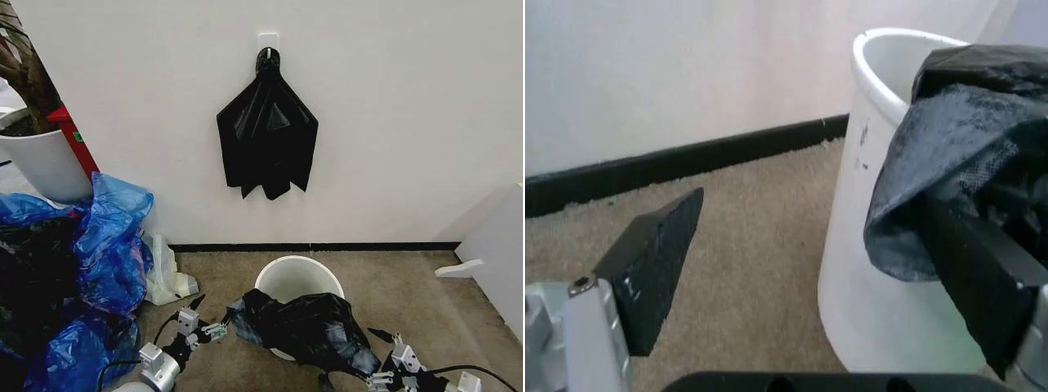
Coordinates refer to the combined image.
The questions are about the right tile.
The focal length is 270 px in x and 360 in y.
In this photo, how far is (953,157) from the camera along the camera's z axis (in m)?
0.109

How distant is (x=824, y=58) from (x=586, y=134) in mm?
453

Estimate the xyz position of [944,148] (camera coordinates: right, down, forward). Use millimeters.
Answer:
(68, -16, 113)

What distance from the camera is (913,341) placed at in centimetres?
25.5

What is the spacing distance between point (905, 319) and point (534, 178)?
52.7 cm

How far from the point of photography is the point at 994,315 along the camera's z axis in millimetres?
81

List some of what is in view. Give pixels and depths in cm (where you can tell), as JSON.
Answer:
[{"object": "garbage bag", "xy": [950, 147], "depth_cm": 11.2}, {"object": "trash bin", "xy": [868, 271]}]

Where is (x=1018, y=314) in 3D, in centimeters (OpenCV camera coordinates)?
(6.5, 2.4, 7.3)

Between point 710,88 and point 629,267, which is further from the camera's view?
point 710,88

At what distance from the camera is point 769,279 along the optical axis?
1.370 feet

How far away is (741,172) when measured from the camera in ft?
1.827

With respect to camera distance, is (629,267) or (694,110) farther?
(694,110)

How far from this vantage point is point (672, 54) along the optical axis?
41.2cm

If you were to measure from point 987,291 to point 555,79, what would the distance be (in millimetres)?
486

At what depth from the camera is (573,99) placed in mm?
374

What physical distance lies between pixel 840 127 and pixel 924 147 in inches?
23.11

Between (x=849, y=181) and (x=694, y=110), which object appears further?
(x=694, y=110)

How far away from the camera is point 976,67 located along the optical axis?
5.11 inches
